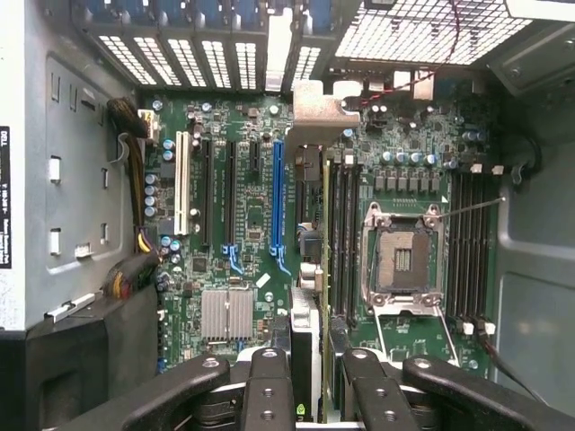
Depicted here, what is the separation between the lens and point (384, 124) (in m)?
0.304

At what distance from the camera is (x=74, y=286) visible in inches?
8.09

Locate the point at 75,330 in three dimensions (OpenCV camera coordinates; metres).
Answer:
(-0.108, 0.057, 0.178)

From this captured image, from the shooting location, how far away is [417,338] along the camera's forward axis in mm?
327

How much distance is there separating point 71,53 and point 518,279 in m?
0.369

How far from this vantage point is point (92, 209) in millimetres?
229

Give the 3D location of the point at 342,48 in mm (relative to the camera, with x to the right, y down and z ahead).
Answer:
(42, -127, 262)

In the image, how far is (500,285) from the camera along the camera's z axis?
1.058 ft

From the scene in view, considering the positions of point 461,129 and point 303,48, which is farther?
point 461,129

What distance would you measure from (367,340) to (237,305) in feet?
0.400

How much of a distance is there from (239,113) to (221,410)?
10.20 inches

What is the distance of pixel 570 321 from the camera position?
0.830 feet

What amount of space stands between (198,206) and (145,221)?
4.7cm

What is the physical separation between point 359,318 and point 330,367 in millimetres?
205

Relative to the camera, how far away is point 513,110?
309 millimetres

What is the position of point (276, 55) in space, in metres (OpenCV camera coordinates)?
(-0.007, -0.107, 0.229)

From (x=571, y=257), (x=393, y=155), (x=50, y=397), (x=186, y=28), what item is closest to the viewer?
(x=50, y=397)

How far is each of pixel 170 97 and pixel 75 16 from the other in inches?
4.39

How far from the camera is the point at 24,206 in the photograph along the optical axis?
0.530 ft

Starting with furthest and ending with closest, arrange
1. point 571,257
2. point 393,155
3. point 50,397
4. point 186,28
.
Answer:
1. point 393,155
2. point 571,257
3. point 186,28
4. point 50,397

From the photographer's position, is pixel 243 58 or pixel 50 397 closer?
pixel 50 397

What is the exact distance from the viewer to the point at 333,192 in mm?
313

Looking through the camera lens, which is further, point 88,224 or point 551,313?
point 551,313
